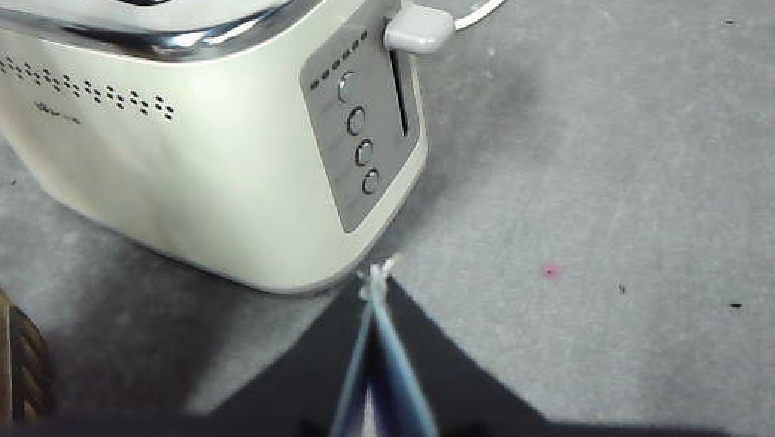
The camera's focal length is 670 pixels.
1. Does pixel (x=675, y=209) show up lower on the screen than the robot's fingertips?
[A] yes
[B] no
B
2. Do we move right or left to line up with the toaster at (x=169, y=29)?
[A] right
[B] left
B
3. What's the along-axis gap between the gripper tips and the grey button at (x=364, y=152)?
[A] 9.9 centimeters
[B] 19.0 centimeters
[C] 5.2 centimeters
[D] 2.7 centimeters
B
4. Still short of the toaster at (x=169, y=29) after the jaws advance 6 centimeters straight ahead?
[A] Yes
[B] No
A
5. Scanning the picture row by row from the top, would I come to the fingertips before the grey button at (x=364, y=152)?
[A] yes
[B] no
B
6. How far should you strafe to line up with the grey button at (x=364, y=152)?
0.9 centimeters to the left
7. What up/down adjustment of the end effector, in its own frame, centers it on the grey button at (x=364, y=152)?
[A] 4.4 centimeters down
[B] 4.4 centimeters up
A
